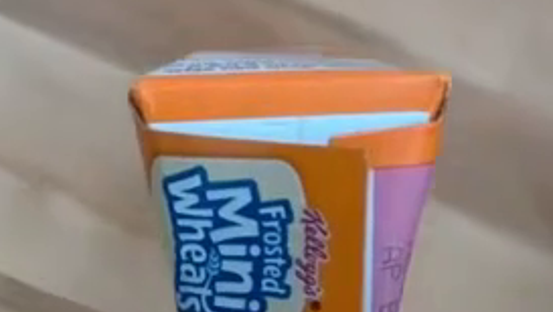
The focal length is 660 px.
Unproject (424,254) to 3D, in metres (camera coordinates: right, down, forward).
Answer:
(0.054, 0.037, 0.246)

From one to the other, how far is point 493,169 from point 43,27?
165mm

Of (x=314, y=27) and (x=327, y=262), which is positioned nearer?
(x=327, y=262)

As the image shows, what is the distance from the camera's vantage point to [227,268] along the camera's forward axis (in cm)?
8.3

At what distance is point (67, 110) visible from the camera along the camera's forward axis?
22.9 centimetres

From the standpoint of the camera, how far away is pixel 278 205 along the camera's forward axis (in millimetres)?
81

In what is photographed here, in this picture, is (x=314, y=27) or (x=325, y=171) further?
(x=314, y=27)

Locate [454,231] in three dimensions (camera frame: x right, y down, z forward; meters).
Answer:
(0.065, 0.028, 0.246)

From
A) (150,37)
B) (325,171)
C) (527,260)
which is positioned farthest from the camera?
(527,260)

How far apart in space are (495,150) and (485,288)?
5.2 centimetres

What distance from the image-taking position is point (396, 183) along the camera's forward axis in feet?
0.268

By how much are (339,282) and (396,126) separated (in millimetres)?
20

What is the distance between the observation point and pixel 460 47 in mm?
235

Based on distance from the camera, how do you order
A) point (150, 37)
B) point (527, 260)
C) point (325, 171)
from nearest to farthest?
point (325, 171) < point (150, 37) < point (527, 260)

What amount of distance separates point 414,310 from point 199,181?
188 millimetres

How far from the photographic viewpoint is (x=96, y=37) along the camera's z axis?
22.6 centimetres

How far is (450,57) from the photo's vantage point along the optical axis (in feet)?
0.771

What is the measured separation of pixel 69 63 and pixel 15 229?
0.065 m

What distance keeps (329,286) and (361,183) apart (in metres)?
0.014

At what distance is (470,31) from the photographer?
0.234m

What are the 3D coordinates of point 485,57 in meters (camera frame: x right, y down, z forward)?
(0.070, -0.033, 0.236)

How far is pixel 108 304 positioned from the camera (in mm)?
242
